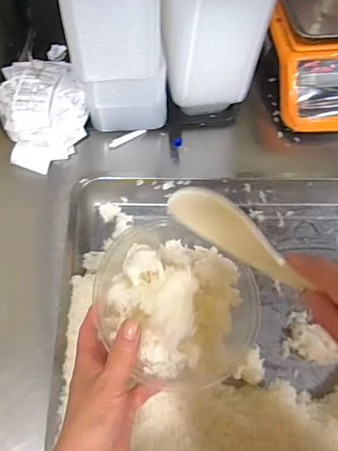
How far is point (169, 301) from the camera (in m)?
0.399
